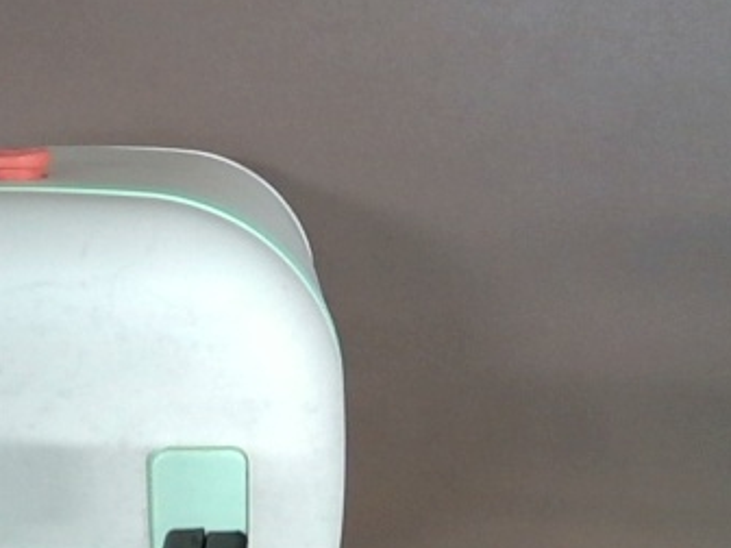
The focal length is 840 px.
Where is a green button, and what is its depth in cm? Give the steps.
Location: (196, 481)
Edge pixels: (151, 507), (246, 507)
Size in the image = 246 - 151 = 95 px
Actual size ≈ 2.4 cm
Depth = focal length * actual size / size in the image = 840 * 2.4 / 95 = 21.2 cm
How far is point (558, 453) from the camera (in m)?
0.406
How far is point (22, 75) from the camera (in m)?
0.369
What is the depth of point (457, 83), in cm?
36.6
